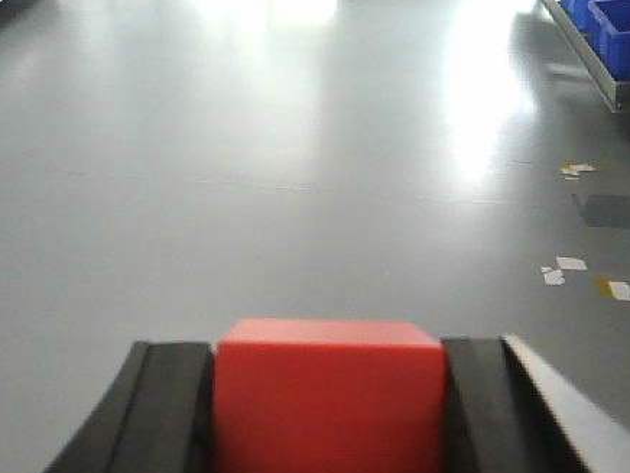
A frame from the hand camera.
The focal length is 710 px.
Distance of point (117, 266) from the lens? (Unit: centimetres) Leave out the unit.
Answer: 175.8
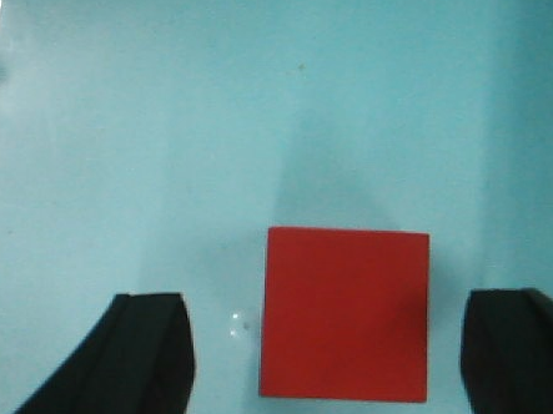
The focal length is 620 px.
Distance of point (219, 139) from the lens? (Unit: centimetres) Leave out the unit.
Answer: 17.6
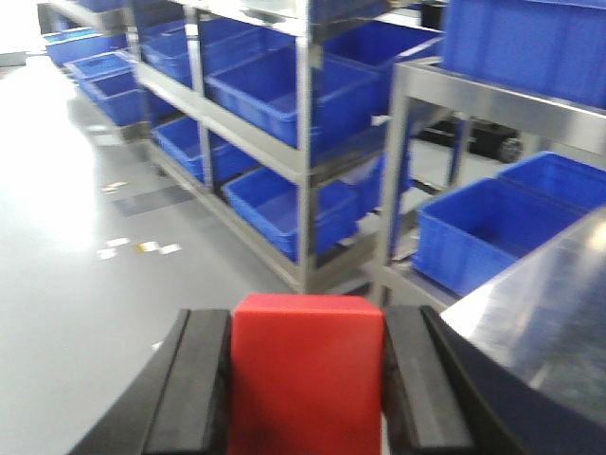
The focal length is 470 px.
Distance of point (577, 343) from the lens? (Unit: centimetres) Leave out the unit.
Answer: 43.5
